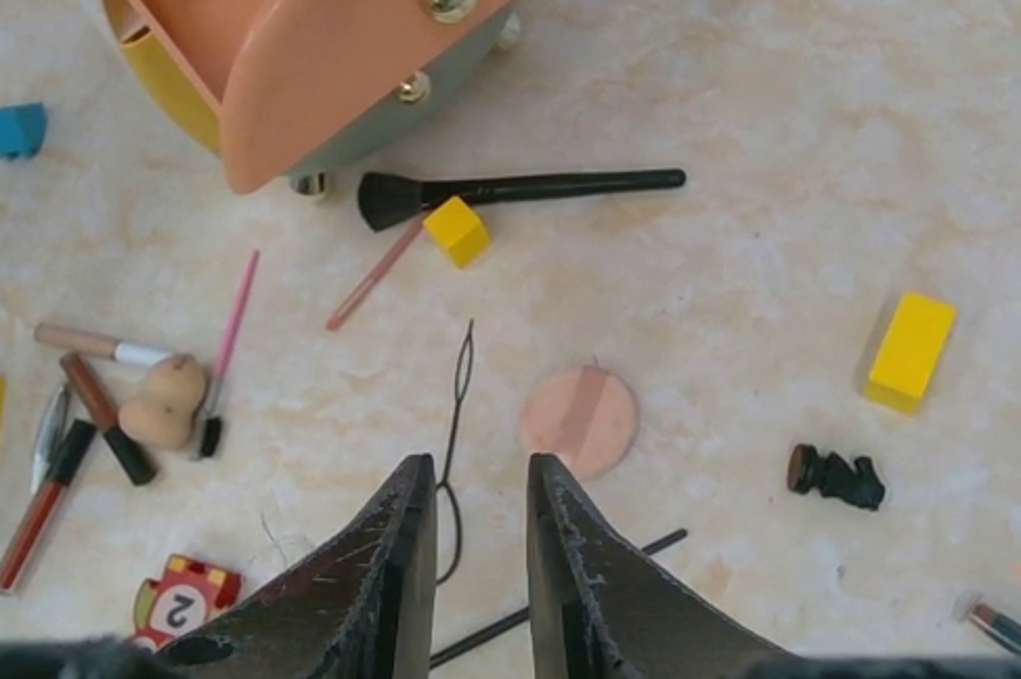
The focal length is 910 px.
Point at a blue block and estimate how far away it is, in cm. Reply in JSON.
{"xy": [13, 126], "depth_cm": 62.1}
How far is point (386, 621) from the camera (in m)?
0.082
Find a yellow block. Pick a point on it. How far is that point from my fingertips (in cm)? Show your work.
Where the fingertips would meet: pixel (481, 469), depth: about 14.9 cm
Yellow block: pixel (921, 321), depth: about 42.4 cm
Forward = object depth - fingertip depth = 42.4 - 14.9 = 27.5 cm
Right of the fingertips: about 19.9 cm
Down from the fingertips: about -3.1 cm
Total distance = sqrt(forward^2 + right^2 + down^2) = sqrt(27.5^2 + 19.9^2 + (-3.1)^2) = 34.1 cm
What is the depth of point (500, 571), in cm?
44.7
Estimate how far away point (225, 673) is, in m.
0.064
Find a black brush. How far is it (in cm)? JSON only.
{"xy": [390, 195], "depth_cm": 53.3}
